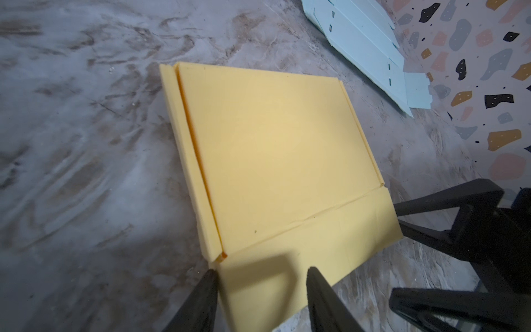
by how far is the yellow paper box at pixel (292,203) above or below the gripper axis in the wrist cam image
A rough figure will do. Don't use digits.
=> two centimetres up
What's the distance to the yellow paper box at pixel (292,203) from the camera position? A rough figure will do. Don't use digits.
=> eleven centimetres
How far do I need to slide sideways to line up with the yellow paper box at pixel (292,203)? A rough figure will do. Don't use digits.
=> two centimetres right
